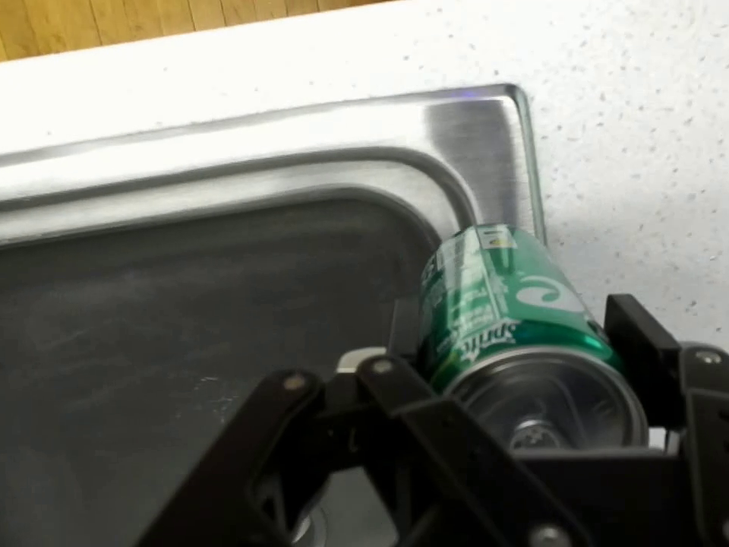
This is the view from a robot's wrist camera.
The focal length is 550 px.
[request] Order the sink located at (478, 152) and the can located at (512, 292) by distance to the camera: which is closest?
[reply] The can, by the look of it.
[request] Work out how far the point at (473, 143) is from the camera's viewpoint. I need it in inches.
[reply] 10.2 inches.
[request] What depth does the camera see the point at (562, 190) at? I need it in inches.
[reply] Looks like 10.5 inches.
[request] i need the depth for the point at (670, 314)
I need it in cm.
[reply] The depth is 28.0 centimeters.
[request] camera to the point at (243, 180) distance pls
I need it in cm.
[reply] It's about 27.3 centimeters away.
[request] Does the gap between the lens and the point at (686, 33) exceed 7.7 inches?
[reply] Yes.
